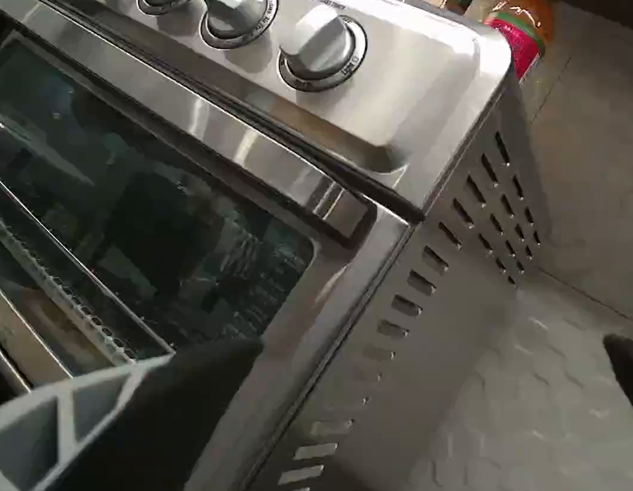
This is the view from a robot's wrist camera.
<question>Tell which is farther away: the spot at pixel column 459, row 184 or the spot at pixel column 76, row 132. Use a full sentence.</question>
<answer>Out of the spot at pixel column 459, row 184 and the spot at pixel column 76, row 132, the one further from the camera is the spot at pixel column 76, row 132.</answer>
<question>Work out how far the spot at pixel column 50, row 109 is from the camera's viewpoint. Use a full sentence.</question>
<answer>The spot at pixel column 50, row 109 is at a depth of 0.399 metres.</answer>
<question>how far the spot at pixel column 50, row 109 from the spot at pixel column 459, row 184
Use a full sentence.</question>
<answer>The distance separating the spot at pixel column 50, row 109 and the spot at pixel column 459, row 184 is roughly 0.282 metres.</answer>
